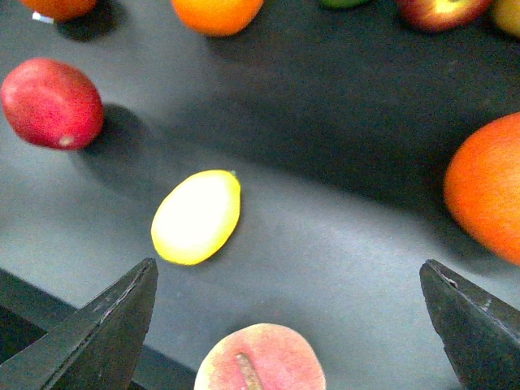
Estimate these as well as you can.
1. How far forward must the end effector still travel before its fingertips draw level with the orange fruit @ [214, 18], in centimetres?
Around 25.0cm forward.
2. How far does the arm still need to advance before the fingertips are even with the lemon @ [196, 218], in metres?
The lemon @ [196, 218] is 0.121m ahead.
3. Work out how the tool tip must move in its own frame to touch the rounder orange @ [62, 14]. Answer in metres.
It's 0.220m left, 0.069m up and 0.318m forward in the gripper's frame.
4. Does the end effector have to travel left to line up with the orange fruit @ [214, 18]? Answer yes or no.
Yes.
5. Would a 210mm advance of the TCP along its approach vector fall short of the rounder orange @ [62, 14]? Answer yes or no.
Yes.
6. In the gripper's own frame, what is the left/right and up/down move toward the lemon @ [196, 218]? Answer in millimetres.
Aligning the claw with the lemon @ [196, 218] in the gripper's frame takes 55mm left and 61mm down.
